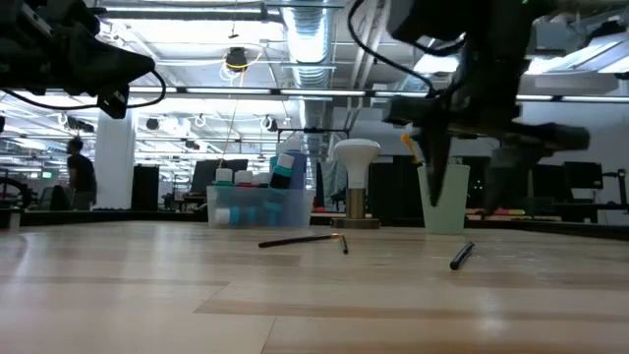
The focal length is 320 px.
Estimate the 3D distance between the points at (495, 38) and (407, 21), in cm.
8.1
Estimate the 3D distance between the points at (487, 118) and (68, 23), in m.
0.483
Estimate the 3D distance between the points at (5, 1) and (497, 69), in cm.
44.1
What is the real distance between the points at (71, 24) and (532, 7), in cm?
49.1
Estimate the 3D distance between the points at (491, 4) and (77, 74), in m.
0.421
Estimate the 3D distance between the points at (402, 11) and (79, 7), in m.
0.375
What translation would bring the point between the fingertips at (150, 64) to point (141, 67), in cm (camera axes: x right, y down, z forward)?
-0.7, 0.7, -0.9
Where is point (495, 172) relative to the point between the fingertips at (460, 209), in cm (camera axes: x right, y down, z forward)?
3.7, -3.7, 0.2
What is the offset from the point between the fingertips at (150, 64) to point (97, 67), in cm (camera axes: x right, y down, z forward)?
-4.6, 1.2, -2.5
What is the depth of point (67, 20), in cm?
37.2
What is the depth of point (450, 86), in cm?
33.5
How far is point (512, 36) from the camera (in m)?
0.282
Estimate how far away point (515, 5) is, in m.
0.280
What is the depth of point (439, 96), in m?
0.351
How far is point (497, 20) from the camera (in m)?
0.284
